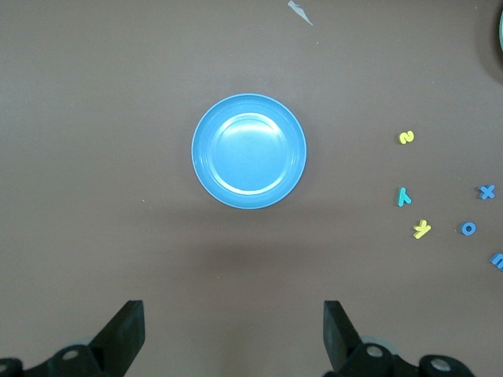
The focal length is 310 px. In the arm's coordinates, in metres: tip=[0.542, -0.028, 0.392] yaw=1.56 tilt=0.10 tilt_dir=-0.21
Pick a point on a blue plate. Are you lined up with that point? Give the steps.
Blue plate: pixel (248, 141)
Spot straight below the gripper: (252, 186)
Gap right in the picture ≈ -0.005 m
Gap up in the picture ≈ 0.079 m
Picture right, in the arm's axes = (cos(yaw), sin(yaw)) = (cos(1.56), sin(1.56)) = (0.011, 1.000)
Picture up, in the arm's axes = (-sin(yaw), cos(yaw)) = (-1.000, 0.011)
Move = gap right × picture right + gap up × picture up = -0.005 × (0.011, 1.000) + 0.079 × (-1.000, 0.011) = (-0.079, -0.004) m
Target = tip + move = (0.542, -0.028) + (-0.079, -0.004) = (0.463, -0.032) m
Distance to move = √((-0.079)² + (-0.004)²) = 0.079 m
Lined up (within 0.02 m)? 0.079 ≥ 0.02, so no
